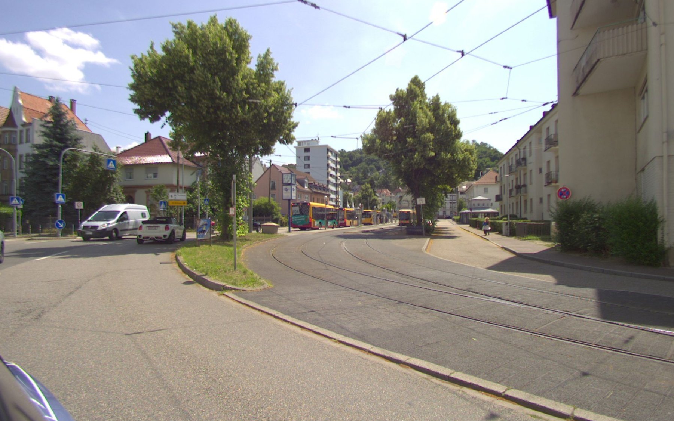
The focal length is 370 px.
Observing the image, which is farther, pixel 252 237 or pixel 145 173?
pixel 145 173

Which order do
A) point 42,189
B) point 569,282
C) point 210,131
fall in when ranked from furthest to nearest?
point 42,189 > point 210,131 > point 569,282

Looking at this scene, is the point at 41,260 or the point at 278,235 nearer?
the point at 41,260

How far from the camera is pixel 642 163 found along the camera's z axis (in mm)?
14159

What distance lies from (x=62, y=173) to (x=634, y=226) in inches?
1921

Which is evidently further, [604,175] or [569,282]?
[604,175]

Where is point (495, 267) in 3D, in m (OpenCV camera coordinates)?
(4.86, 1.70, 11.47)

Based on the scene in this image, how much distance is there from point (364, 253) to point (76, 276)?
9.70 meters

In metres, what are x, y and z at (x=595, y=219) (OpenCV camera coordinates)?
(9.69, 0.34, 14.01)

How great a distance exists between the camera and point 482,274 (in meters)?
9.81

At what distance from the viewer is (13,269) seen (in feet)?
31.5

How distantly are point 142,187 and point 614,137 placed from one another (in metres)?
42.1

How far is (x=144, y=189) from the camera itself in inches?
1629

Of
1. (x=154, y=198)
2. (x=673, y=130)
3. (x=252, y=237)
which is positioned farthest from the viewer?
(x=154, y=198)

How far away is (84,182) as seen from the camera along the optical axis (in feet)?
118

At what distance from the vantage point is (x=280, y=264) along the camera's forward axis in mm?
12009

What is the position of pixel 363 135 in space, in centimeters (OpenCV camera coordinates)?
(257, -705, 3580)

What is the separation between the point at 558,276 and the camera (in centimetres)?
980

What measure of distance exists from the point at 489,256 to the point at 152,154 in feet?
132

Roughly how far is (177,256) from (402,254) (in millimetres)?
8315

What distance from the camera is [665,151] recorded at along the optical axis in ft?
36.5

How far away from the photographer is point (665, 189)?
11.1 m

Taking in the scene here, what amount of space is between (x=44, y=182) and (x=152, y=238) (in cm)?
3110
